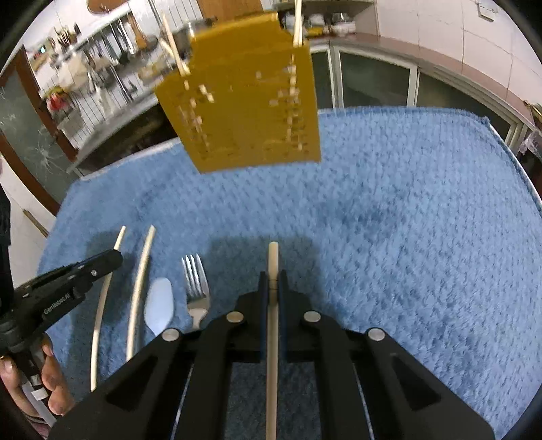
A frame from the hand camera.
The surface at (215, 83) has a depth from the camera of 0.151 m.
Measured in 3D, the distance from the fork near (195, 281) to the pale spoon near (159, 306) is 0.042 m.
The fork near (195, 281) appears at a camera distance of 0.169 m.
Measured from the camera, the farther of the holder near (244, 102) and the surface at (419, 270) is the holder near (244, 102).
From the lens, the pale spoon near (159, 306) is about 0.153 m away.
Going straight from the surface at (285, 371) to the holder near (244, 102) covers 0.221 m.
Seen from the camera, the towel near (407, 220) lies at a depth of 0.158 m.
